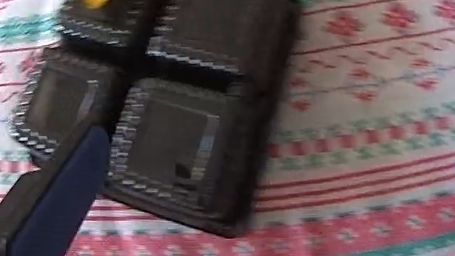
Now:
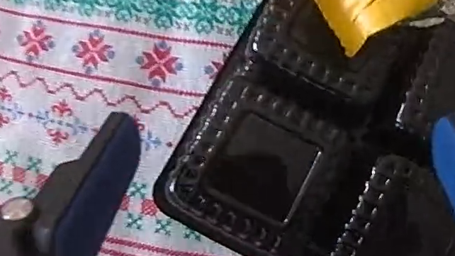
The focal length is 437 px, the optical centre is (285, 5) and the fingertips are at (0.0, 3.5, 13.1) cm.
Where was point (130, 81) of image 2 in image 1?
[15, 82]
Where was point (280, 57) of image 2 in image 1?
[71, 28]
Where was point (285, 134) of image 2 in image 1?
[72, 78]
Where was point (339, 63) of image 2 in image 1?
[108, 20]
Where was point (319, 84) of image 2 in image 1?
[97, 38]
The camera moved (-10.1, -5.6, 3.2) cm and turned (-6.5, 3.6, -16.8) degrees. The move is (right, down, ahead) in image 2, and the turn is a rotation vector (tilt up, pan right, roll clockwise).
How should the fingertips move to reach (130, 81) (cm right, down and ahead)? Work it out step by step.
Same point in image 1: (15, 82)
Lens distortion: too large to triangulate
Depth by eye ~ 16.0 cm
Right of the camera ~ -6.0 cm
Down from the camera ~ 2.9 cm
Offset = (right, down, depth) - fingertips = (-6.0, 2.9, 16.0) - (0.0, 3.5, 13.1) = (-6.0, -0.6, 2.9) cm
If I closed now, would that point be between the fingertips? no
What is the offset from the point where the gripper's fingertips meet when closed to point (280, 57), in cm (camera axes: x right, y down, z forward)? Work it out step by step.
Same point in image 1: (71, 28)
Lens distortion: too large to triangulate
Depth by eye ~ 13.8 cm
Right of the camera = (x - centre x) * depth / focal length = (280 - 285) * 13.8 / 437 = -0.2 cm
Down from the camera = (y - centre y) * depth / focal length = (57 - 5) * 13.8 / 437 = 1.6 cm
Offset = (right, down, depth) - fingertips = (-0.2, 1.6, 13.8) - (0.0, 3.5, 13.1) = (-0.2, -1.9, 0.7) cm
If I closed now, would that point be between the fingertips? maybe
